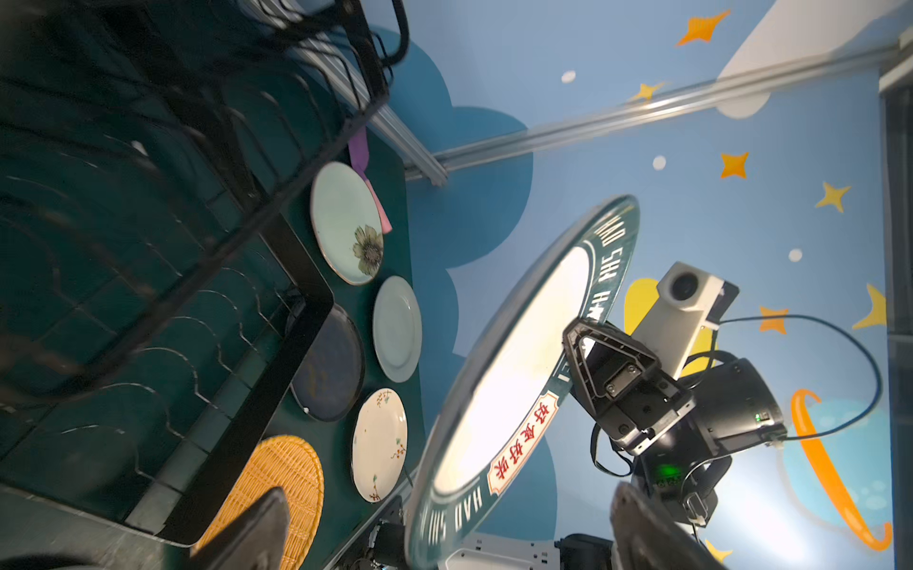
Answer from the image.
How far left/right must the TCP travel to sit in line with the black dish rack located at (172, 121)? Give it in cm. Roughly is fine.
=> left by 27 cm
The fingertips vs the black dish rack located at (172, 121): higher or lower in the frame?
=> lower
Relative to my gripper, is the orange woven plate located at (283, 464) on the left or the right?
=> left
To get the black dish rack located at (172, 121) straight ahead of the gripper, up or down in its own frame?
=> up
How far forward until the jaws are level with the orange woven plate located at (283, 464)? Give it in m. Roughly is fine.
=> 0.23 m
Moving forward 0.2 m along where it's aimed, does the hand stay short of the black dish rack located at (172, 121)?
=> yes
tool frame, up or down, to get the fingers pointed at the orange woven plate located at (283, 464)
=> down
